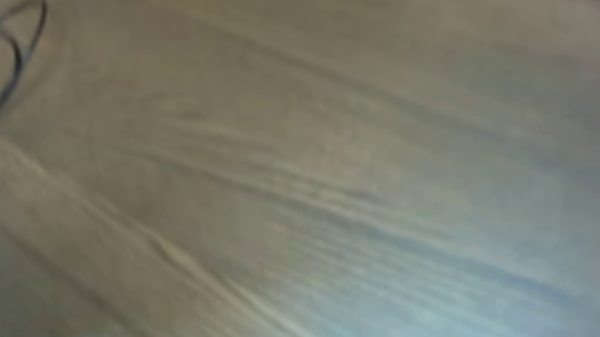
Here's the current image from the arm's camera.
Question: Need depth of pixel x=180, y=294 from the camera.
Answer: 0.456 m.

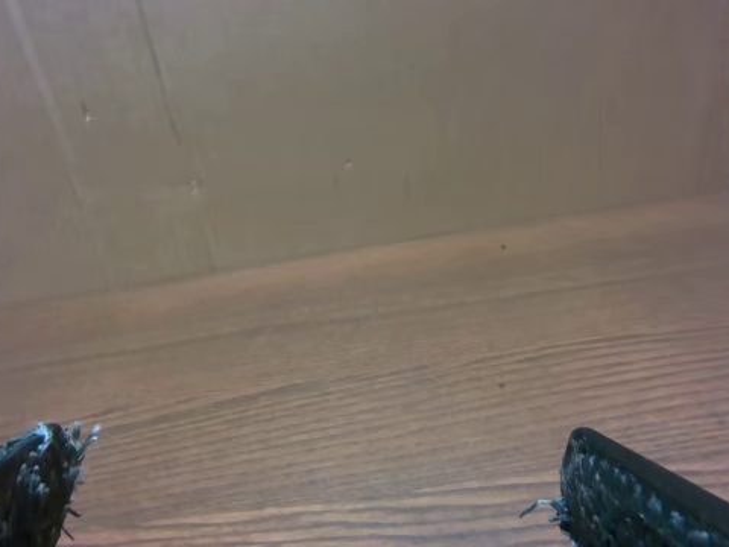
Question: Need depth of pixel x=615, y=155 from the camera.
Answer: 0.609 m.

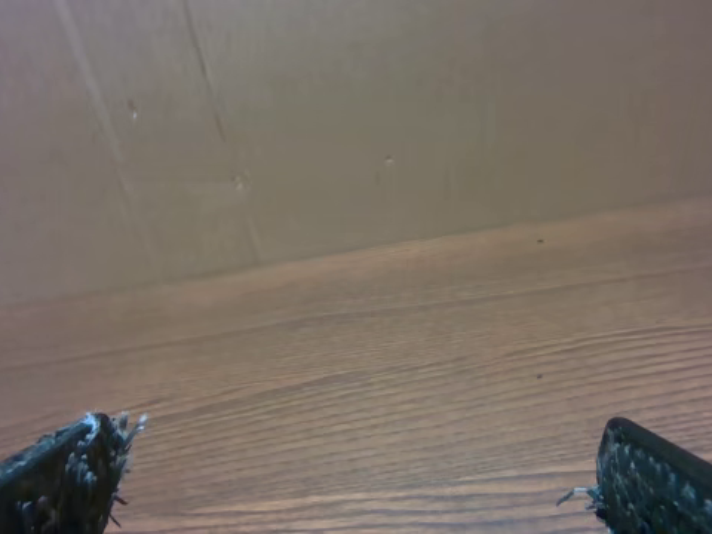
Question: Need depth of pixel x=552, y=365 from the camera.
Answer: 0.370 m.

